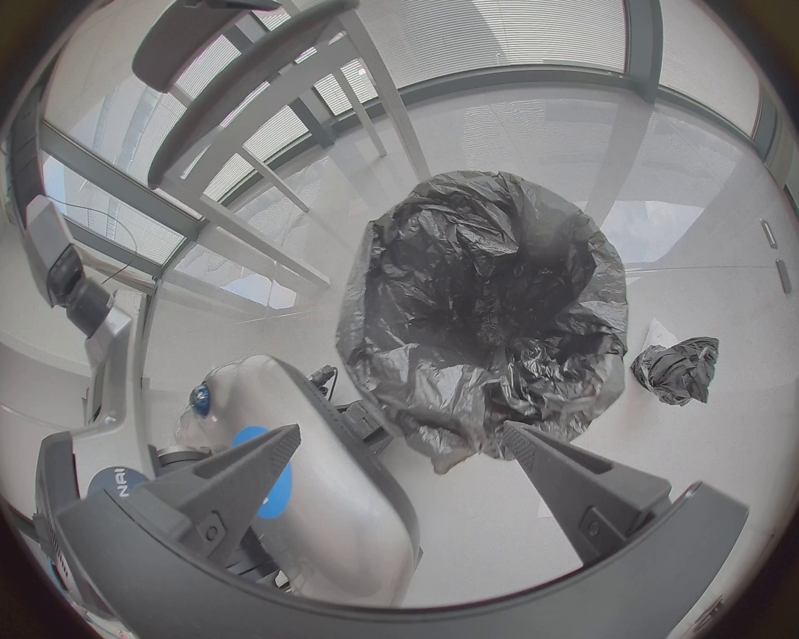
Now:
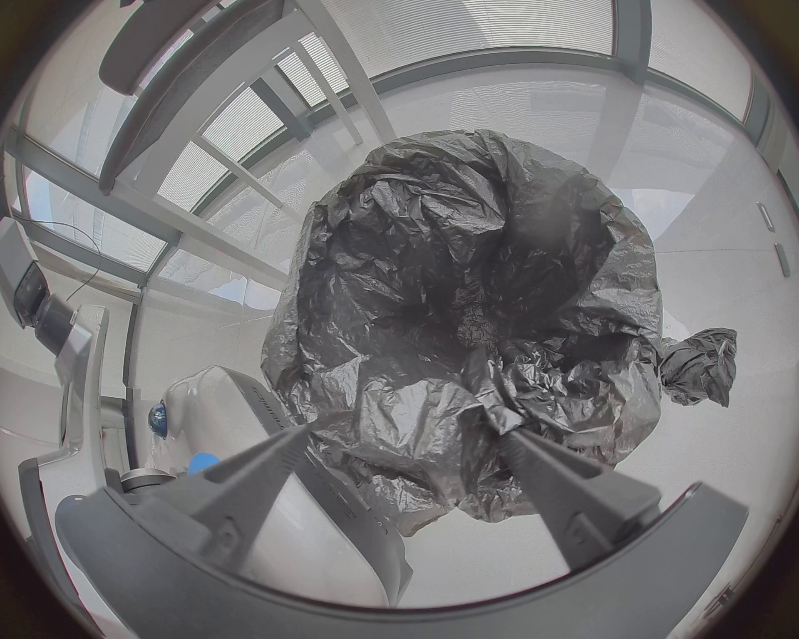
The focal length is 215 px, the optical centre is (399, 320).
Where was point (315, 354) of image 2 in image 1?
[373, 340]
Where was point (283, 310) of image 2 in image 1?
[352, 305]
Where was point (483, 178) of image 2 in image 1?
[504, 214]
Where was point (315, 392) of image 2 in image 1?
[374, 368]
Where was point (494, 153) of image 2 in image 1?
[513, 194]
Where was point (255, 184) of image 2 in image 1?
[280, 184]
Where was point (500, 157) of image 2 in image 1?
[518, 198]
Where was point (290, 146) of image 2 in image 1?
[314, 152]
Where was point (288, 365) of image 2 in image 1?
[356, 346]
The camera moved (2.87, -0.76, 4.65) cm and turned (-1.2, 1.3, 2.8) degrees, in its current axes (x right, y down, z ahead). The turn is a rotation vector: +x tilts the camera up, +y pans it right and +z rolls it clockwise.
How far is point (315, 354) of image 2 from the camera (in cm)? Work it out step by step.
Same point in image 1: (373, 340)
Lens distortion: small
With the camera's turn undone = (373, 340) rotated by (1.2, -1.3, -2.8) degrees = (369, 337)
Parallax in x = 369 - 315 = 54 px
Pixels from centre = 369 - 399 = -30 px
Depth = (focal length × move right - pixels from centre × move ahead) / parallax = (215 × 2.87 - (-30) × 4.65) / 54 = (617.05 - (-139.5)) / 54 = 756.55 / 54 = 14.0 cm
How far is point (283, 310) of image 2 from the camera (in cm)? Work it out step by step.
Same point in image 1: (352, 305)
Lens distortion: too large to triangulate
Depth ≈ 13.4 cm
